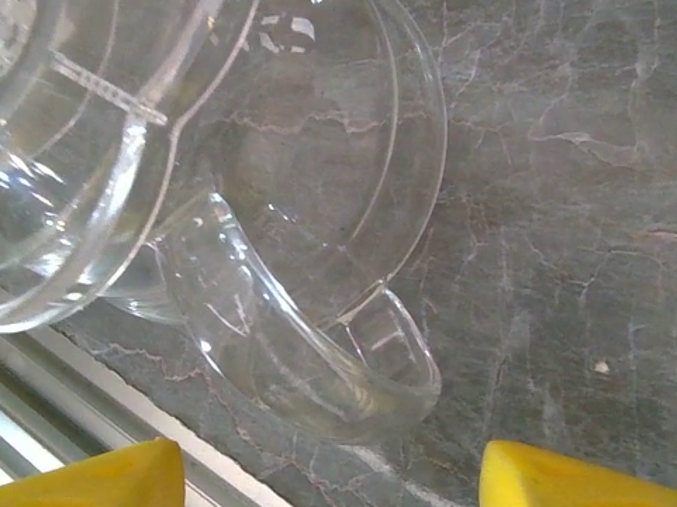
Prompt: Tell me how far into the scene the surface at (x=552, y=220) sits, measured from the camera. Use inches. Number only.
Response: 5.4

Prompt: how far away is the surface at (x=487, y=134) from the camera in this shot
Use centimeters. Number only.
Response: 14.6

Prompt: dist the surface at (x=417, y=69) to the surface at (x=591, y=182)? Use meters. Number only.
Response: 0.056

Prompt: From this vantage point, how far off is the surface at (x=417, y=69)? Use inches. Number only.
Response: 6.1

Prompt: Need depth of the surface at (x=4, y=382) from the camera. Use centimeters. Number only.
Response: 20.4

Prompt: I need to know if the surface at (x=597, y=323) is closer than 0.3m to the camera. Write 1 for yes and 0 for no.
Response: 1

